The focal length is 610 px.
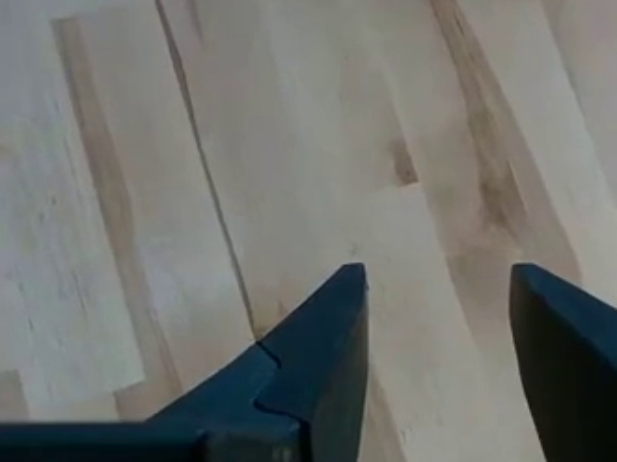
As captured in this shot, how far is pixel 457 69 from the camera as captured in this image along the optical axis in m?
0.271

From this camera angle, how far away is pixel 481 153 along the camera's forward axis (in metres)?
0.266

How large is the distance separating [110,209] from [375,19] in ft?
0.462

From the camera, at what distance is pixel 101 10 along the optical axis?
0.267 metres

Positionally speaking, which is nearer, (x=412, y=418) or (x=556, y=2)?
(x=412, y=418)

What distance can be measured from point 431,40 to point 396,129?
0.155ft

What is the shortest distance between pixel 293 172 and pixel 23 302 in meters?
0.115

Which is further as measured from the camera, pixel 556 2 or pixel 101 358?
pixel 556 2

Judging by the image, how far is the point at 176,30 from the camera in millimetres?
267

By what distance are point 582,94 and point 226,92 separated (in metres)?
0.165

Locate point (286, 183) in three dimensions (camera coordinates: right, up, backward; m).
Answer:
(-0.009, 0.021, -0.261)

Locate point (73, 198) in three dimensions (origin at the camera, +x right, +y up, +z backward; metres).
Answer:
(-0.092, 0.014, -0.256)

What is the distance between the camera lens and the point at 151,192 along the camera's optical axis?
0.847 ft

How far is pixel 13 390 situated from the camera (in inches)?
9.71

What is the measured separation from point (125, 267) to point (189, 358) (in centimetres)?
4.4

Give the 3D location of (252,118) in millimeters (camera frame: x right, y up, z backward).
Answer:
(-23, 49, -264)

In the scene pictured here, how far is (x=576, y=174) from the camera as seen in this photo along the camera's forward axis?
0.876 feet

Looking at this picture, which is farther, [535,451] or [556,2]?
[556,2]

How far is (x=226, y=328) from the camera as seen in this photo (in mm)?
253

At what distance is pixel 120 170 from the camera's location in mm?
259

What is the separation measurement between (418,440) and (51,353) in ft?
0.484
